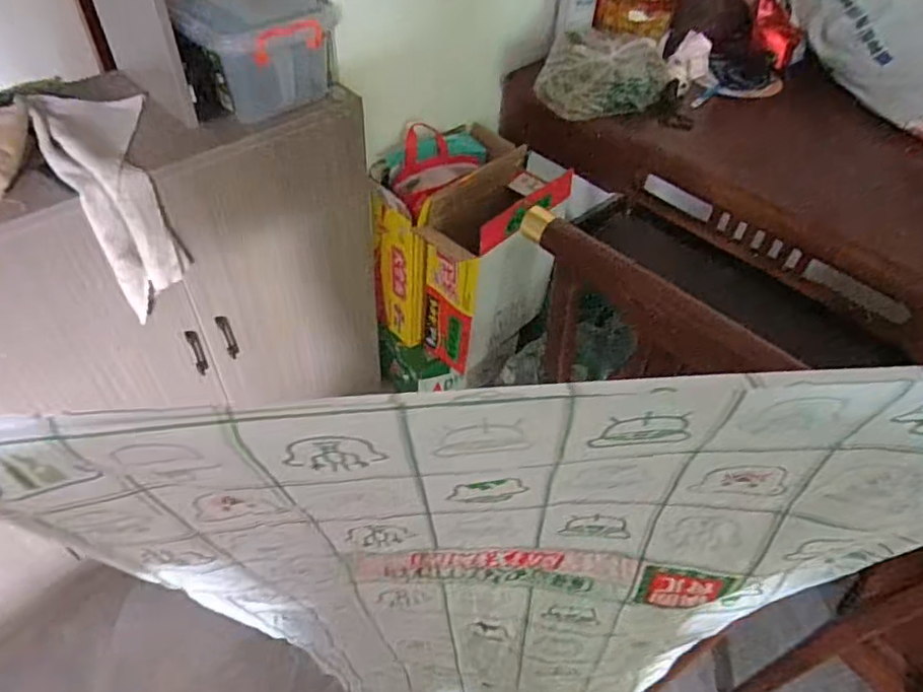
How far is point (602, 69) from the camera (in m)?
1.250
